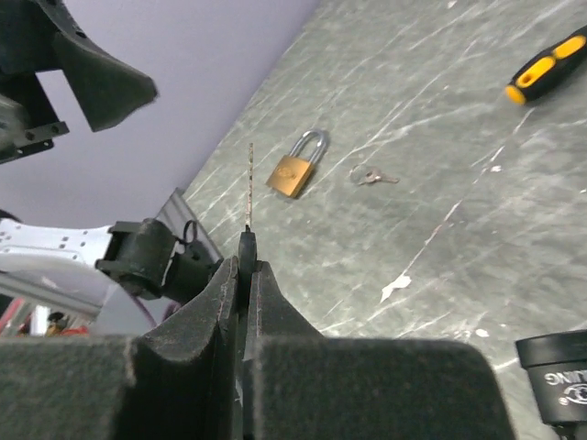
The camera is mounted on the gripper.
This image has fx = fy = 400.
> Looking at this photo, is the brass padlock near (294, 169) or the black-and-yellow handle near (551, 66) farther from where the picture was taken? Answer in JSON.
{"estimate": "brass padlock"}
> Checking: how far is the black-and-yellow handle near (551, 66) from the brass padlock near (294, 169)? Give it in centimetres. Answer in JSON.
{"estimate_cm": 28.8}
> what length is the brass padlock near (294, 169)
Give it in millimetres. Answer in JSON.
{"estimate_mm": 105}
